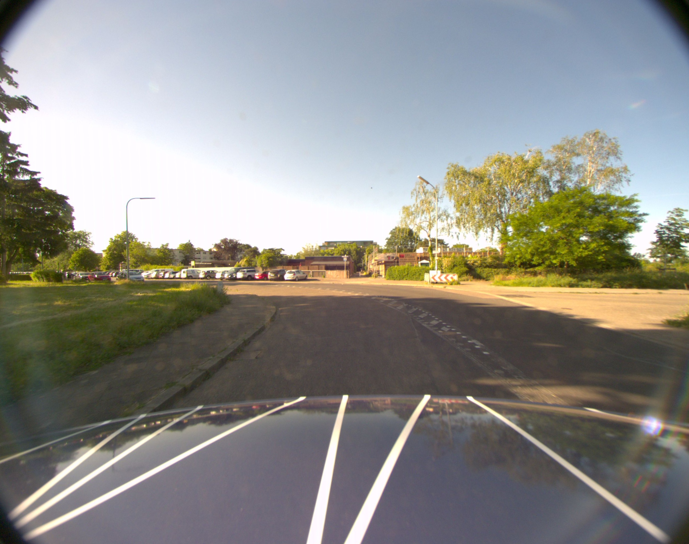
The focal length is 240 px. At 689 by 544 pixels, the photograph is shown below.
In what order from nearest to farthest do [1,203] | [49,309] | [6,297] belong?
[49,309] < [6,297] < [1,203]

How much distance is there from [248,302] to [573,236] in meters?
18.8

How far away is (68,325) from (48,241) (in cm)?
3734

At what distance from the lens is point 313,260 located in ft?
134

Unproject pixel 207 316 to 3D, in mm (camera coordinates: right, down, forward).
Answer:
(-4628, 1398, 8072)

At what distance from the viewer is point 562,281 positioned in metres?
15.7

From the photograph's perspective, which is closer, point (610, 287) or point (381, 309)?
point (381, 309)

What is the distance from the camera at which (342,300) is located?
12.6 metres

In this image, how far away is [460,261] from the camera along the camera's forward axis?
24.0 m

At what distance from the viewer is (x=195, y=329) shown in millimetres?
6550

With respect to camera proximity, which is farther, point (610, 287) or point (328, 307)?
point (610, 287)

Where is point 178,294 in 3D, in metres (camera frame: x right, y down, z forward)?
(-8.48, 1.00, 12.24)

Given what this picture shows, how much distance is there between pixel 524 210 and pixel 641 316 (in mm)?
15420

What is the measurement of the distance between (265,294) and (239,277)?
67.3ft

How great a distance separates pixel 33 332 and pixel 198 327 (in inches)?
125

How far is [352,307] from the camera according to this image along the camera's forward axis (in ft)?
33.7

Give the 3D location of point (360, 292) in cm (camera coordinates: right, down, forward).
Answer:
(96, 112, 1566)

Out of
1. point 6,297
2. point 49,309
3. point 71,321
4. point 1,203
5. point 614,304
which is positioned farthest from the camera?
point 1,203

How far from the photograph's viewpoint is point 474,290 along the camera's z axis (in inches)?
625

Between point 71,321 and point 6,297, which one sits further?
point 6,297

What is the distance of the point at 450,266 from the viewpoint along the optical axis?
24164 millimetres

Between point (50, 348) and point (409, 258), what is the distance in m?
32.5

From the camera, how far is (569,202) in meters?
16.0
